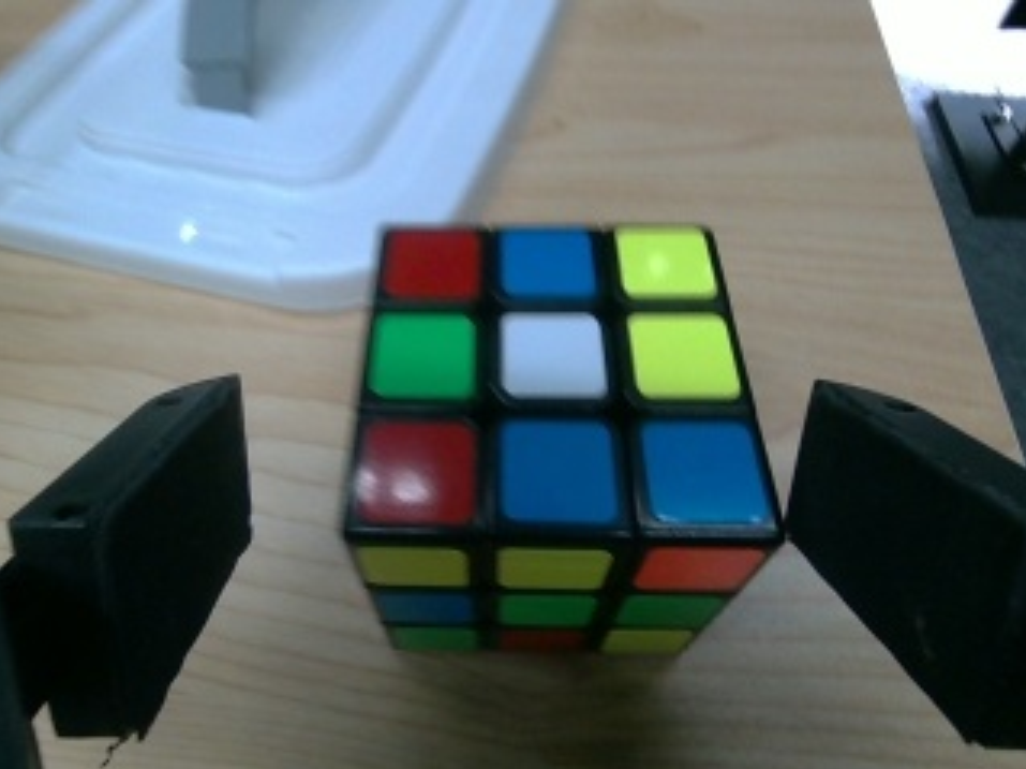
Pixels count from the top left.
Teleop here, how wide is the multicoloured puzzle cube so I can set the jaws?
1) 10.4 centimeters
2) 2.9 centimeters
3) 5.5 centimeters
3
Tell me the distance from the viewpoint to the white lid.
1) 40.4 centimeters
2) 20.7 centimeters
2
